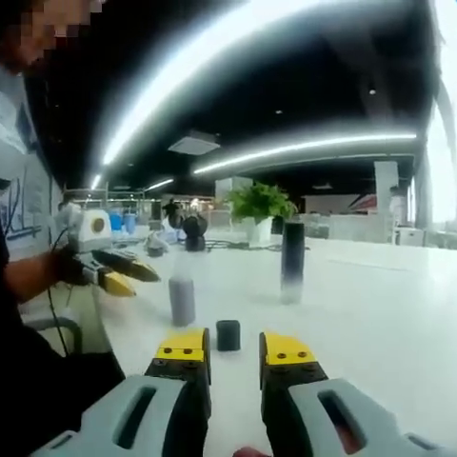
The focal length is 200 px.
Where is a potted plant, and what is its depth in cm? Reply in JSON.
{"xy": [257, 202], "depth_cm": 103.9}
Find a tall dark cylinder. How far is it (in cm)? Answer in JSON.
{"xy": [293, 238], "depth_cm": 28.9}
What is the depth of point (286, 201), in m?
1.08
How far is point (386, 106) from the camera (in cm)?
204.8
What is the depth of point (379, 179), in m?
3.88
